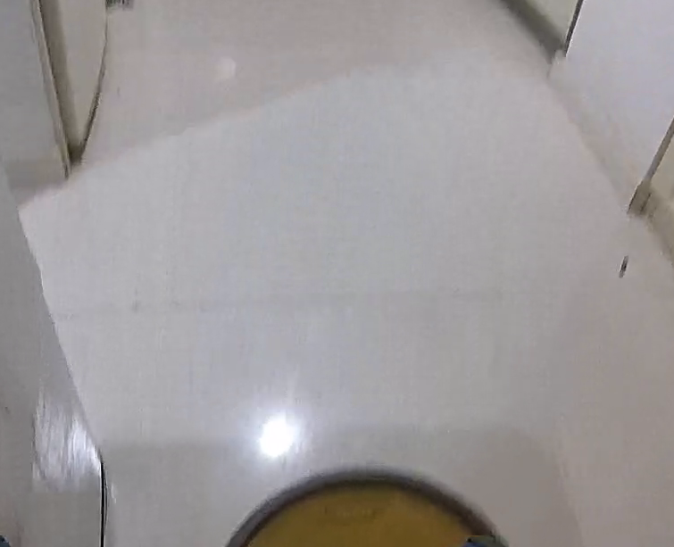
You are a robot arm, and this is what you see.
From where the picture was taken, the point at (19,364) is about 378 mm away.
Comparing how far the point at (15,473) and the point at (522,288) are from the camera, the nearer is the point at (15,473).
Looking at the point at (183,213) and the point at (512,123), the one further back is the point at (512,123).
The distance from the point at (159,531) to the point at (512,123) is 1076 mm.
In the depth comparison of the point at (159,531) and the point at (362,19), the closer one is the point at (159,531).
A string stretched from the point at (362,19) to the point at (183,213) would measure 852 mm.
